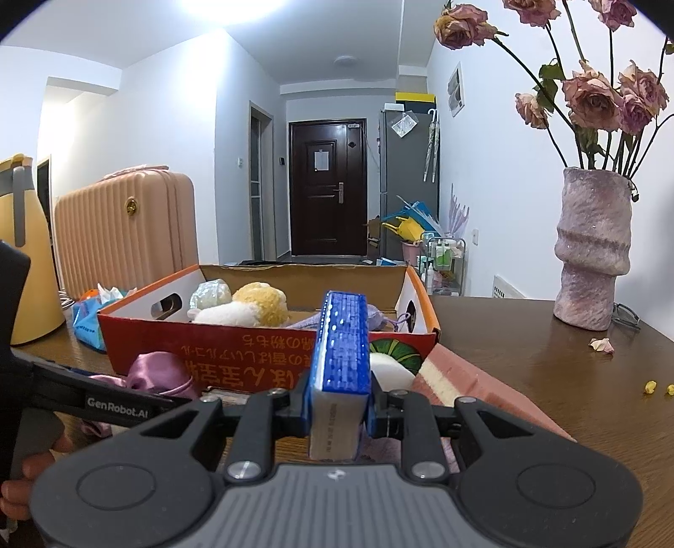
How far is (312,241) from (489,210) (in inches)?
141.49

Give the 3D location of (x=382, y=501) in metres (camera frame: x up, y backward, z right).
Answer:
(-0.038, -0.051, 0.009)

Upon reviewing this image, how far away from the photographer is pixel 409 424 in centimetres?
8.3

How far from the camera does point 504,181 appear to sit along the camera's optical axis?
3.865ft

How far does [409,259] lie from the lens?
8.562ft

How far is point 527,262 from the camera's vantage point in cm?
100.0

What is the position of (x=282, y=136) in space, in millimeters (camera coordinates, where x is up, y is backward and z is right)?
(2430, -4082, -810)

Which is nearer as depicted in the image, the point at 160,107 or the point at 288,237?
the point at 160,107

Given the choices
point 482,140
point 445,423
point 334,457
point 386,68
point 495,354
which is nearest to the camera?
point 445,423

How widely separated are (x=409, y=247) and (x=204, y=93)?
2333mm

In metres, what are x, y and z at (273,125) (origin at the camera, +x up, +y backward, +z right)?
(2.403, -3.700, -0.864)

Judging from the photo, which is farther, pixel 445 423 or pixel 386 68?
pixel 386 68

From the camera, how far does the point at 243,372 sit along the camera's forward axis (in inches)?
9.66

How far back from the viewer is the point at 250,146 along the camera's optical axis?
3.18 meters

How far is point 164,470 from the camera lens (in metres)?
0.05

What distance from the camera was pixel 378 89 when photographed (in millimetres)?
3757

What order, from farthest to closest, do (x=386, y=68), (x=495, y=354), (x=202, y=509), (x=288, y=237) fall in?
(x=288, y=237) > (x=386, y=68) > (x=495, y=354) > (x=202, y=509)

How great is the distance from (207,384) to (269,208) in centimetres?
392.9

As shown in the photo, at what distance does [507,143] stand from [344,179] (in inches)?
140.52

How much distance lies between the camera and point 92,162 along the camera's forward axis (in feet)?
8.14

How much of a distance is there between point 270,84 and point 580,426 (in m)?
4.58

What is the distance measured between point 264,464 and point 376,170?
470.1 cm

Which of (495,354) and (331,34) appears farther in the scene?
(331,34)
